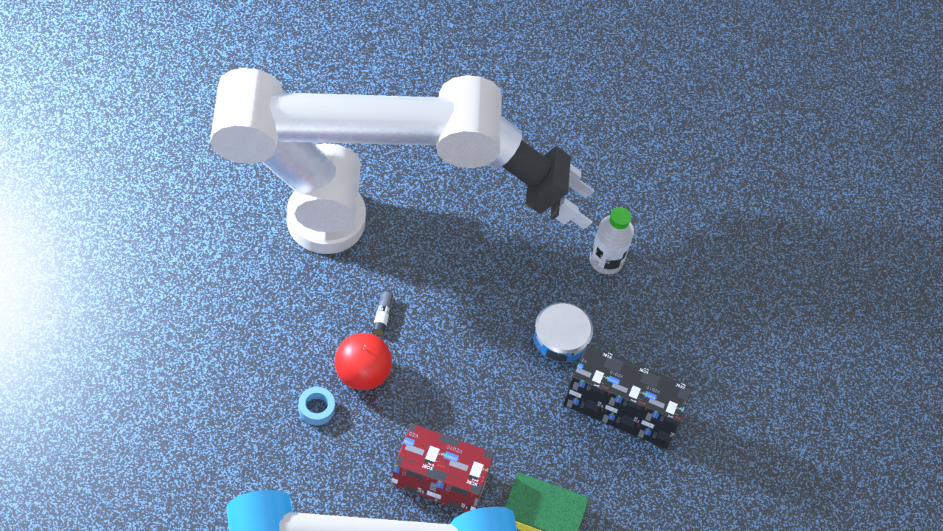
(1) What's the distance between the can @ [562, 332] and the box @ [627, 396]?
Solution: Straight line: 0.16 m.
(2) If you stretched a string from the bottle @ [612, 242] straight to the battery @ [382, 313], how long would it be?
Solution: Best guess: 0.35 m.
(3) How far away does the box @ [627, 396] sit from the point where this was shot?
Solution: I'd estimate 2.31 m.
